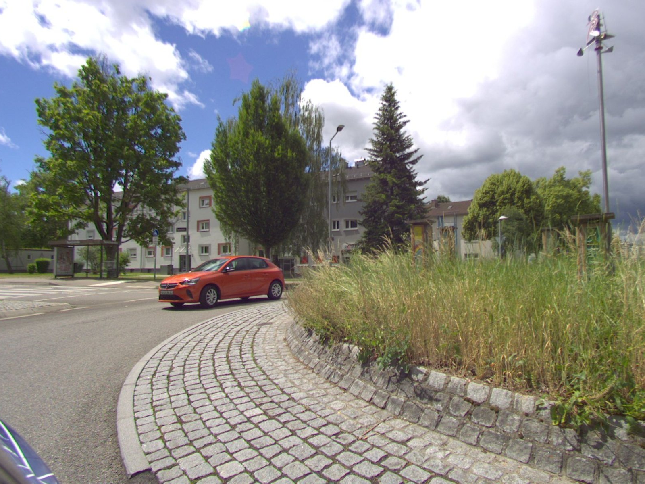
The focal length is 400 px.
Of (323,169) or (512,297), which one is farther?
(323,169)

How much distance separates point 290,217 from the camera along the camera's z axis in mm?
20460

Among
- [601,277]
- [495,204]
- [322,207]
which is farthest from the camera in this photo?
[495,204]

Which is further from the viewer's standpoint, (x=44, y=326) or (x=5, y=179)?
(x=5, y=179)

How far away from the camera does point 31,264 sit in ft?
181

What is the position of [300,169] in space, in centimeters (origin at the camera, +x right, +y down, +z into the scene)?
(-115, -374, 2137)

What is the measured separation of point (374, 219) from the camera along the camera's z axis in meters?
35.3

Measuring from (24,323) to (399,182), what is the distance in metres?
26.6

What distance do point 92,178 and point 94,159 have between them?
3.66 metres

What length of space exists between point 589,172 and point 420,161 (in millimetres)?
43828

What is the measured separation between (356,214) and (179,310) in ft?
97.4

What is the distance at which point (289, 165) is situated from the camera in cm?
1975

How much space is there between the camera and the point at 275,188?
19.5 meters

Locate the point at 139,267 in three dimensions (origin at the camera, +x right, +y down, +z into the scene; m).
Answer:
(-23.77, 3.19, 52.91)

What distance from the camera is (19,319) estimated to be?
10801 mm

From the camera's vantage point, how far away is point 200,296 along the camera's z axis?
36.6 ft

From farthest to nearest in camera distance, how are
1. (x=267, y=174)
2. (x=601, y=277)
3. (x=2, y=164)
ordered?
(x=2, y=164)
(x=267, y=174)
(x=601, y=277)

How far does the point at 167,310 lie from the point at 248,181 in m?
9.26

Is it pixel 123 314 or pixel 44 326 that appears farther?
pixel 123 314

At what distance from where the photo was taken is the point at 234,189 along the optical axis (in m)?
19.7

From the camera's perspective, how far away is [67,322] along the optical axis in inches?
384

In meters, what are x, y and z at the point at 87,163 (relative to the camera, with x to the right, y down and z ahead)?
(-16.32, -5.33, 28.33)

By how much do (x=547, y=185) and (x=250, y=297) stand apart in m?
65.3
